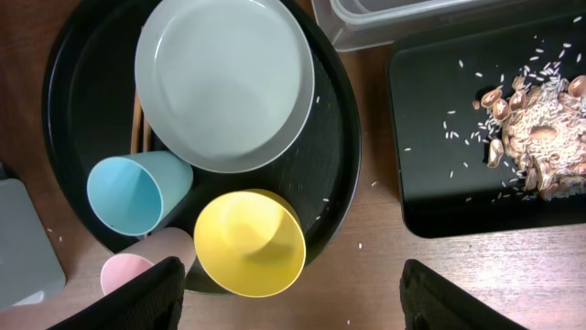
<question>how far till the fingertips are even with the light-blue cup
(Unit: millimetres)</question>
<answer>around 217 millimetres</answer>
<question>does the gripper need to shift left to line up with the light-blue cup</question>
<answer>yes</answer>
